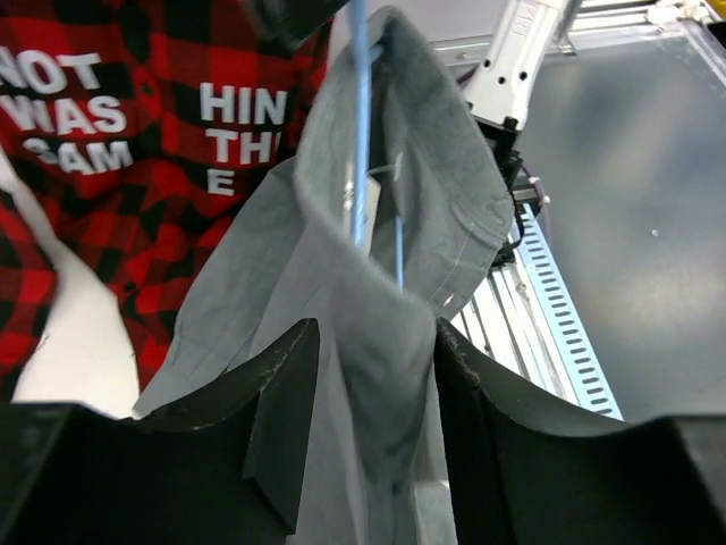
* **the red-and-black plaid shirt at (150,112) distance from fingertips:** 39.5 centimeters
